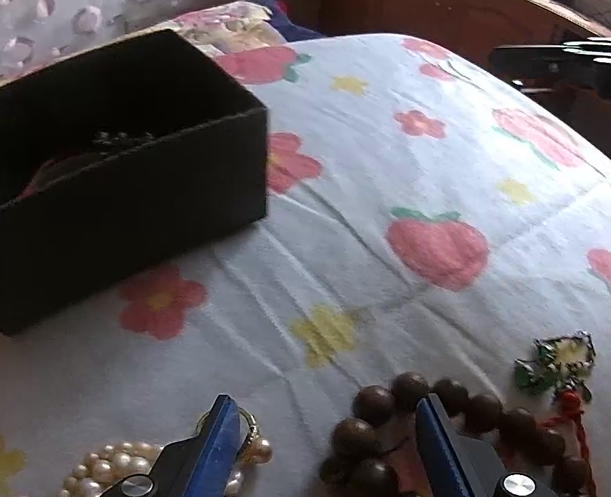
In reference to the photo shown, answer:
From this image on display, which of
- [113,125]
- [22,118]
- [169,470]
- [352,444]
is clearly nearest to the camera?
[169,470]

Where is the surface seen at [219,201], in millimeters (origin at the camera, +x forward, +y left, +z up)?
(164, 34, 19)

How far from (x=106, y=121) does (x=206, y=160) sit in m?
0.12

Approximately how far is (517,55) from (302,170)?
0.13 meters

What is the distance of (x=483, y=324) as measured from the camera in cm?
15.8

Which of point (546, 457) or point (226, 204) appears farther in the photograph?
point (226, 204)

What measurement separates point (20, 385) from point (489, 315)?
0.19m

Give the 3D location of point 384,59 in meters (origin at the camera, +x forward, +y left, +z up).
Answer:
(0.336, -0.066, 0.166)

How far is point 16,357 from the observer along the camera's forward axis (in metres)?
0.13

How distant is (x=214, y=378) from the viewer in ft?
0.45

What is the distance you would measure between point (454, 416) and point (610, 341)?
97 millimetres

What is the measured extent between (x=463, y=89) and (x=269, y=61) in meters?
0.16

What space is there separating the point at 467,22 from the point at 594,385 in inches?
54.64

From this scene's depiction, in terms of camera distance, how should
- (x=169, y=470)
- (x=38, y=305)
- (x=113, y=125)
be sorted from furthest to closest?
(x=113, y=125), (x=38, y=305), (x=169, y=470)

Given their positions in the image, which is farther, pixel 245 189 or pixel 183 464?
pixel 245 189

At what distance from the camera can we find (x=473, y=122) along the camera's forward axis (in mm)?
272

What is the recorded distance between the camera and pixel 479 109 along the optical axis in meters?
0.29

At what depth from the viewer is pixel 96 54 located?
0.641 ft

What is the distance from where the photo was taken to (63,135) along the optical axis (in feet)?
0.68

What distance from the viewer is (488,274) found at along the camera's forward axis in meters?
0.18

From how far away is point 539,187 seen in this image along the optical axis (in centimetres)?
22.8

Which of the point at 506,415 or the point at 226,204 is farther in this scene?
the point at 226,204

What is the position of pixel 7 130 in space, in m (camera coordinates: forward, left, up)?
(0.185, 0.166, 0.071)
